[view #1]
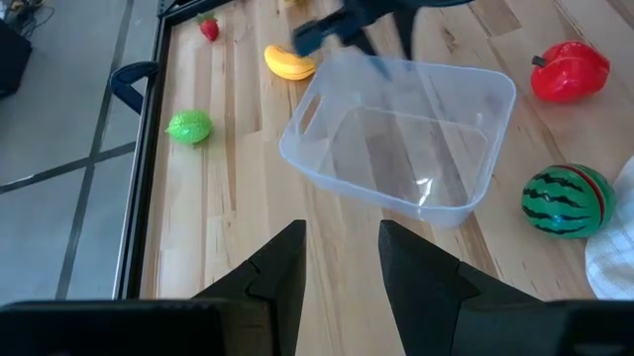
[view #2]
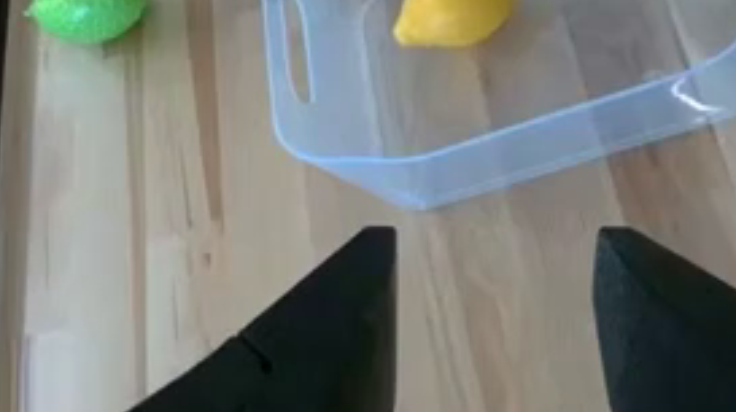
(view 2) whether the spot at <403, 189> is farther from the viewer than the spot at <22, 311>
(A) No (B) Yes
A

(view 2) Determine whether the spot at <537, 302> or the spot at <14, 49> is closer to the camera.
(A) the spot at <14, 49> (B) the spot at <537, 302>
B

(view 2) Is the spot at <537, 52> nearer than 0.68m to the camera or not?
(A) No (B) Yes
B

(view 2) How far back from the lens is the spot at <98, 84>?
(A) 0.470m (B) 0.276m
A

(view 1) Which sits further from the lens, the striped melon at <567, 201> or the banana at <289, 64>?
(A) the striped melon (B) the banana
B

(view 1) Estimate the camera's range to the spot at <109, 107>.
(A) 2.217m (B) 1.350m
A

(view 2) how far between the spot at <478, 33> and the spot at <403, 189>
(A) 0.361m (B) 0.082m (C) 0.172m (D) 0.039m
B

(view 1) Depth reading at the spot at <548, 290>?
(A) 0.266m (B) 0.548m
A

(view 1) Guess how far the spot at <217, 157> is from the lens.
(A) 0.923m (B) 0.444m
B

